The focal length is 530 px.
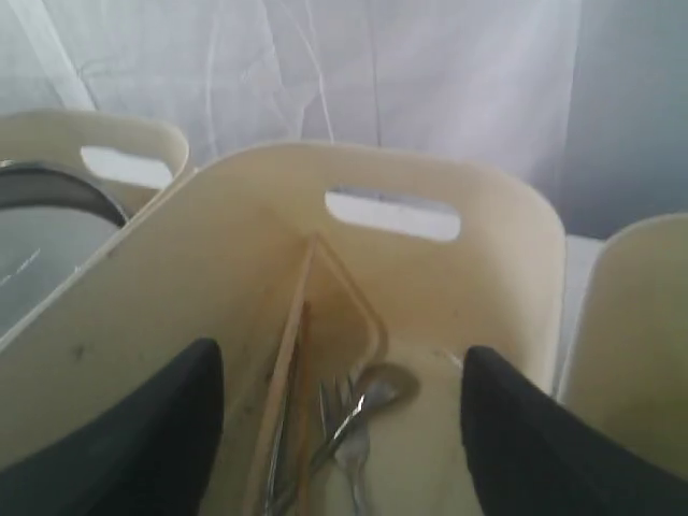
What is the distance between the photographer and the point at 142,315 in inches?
9.19

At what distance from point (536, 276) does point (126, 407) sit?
0.173 m

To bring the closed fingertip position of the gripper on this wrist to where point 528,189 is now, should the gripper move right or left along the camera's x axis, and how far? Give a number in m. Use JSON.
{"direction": "right", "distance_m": 0.077}

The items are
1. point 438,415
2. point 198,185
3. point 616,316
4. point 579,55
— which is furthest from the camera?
point 579,55

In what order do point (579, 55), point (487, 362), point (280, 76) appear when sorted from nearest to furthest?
1. point (487, 362)
2. point (579, 55)
3. point (280, 76)

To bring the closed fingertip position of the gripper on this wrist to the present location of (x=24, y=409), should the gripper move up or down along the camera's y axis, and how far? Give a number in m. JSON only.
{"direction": "down", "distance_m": 0.028}

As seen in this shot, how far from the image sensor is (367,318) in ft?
1.094

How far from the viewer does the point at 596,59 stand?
37.3 centimetres

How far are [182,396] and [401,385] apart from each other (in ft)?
0.763

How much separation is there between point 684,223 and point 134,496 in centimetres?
20.4

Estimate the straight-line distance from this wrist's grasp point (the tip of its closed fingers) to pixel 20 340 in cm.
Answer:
13.1

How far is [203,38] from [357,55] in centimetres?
16.1

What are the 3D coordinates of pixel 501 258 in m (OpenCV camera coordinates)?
(0.074, 0.010, 0.247)

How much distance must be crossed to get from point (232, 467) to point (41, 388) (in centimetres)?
12.1

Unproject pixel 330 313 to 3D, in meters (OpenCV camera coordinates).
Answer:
(-0.008, 0.048, 0.336)

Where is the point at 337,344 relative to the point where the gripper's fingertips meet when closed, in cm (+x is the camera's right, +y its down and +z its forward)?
(-0.3, 3.5, 21.1)

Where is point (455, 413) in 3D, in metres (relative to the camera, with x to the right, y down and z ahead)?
(0.062, 0.097, 0.294)

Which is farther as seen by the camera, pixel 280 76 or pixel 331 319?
pixel 280 76

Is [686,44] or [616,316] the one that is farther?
[686,44]

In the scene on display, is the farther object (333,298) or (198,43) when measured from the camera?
(198,43)

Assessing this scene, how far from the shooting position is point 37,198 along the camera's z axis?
278 mm

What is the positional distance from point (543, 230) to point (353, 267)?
0.125 meters

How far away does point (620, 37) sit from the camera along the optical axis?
0.358 meters

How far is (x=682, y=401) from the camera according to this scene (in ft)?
0.847

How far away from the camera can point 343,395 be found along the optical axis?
306 mm

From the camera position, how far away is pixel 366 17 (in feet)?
1.406

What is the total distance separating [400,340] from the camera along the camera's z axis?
0.329 m
